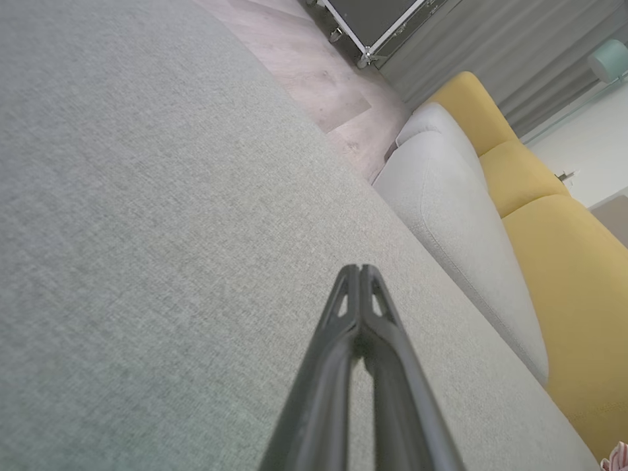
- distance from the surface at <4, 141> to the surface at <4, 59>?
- Somewhere around 52mm.
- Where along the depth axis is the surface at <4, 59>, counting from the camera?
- I'd say 159mm.
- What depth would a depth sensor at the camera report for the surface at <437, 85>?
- Roughly 3163mm from the viewpoint.
